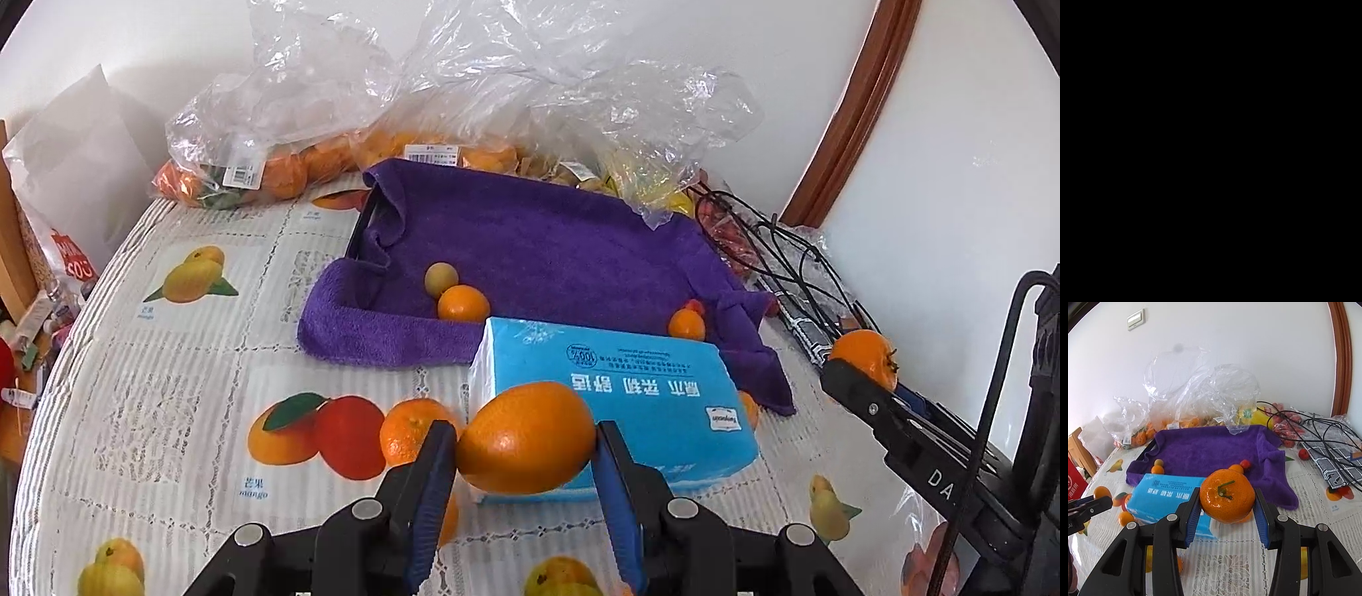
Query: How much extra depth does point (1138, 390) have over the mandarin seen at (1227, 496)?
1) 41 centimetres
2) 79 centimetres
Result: 1) 41 centimetres
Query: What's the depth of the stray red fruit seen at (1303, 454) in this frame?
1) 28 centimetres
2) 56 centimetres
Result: 1) 28 centimetres
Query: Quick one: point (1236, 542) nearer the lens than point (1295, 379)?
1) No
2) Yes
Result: 2) Yes
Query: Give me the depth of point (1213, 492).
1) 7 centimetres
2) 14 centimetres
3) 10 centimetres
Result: 3) 10 centimetres
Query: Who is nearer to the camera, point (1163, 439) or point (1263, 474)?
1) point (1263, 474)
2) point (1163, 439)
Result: 1) point (1263, 474)
